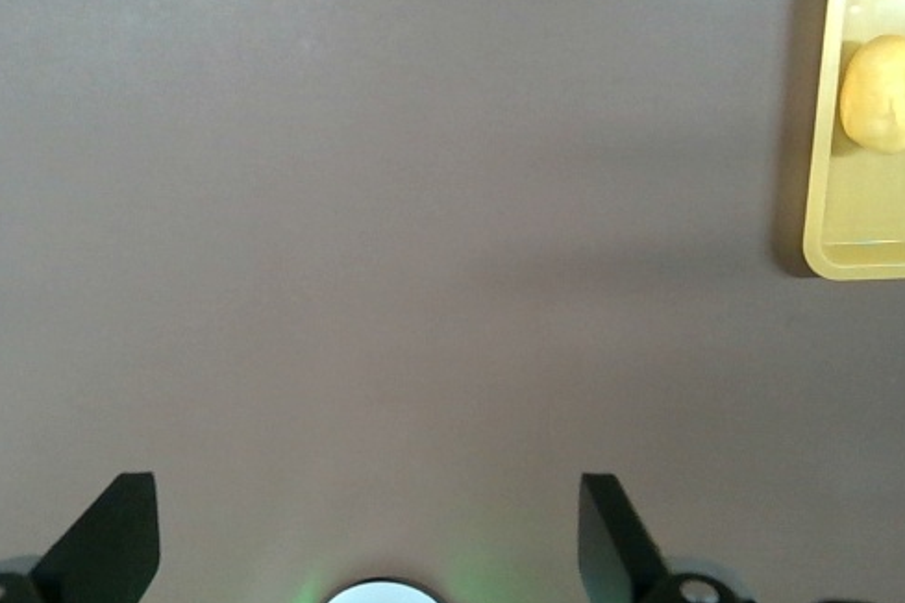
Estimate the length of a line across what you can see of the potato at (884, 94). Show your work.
Physical size ≈ 9.0 cm
Endpoints: (884, 36), (884, 152)
Apparent size = 152 - 36 = 116 px
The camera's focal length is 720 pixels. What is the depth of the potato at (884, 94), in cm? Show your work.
Distance from the camera = focal length × physical size / apparent size = 720 × 9.0 / 116 = 55.9 cm
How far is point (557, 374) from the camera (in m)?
0.649
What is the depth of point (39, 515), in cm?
69.9
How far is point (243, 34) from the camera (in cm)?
58.1
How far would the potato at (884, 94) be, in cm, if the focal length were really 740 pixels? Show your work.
Distance from the camera = focal length × physical size / apparent size = 740 × 9.0 / 116 = 57.4 cm
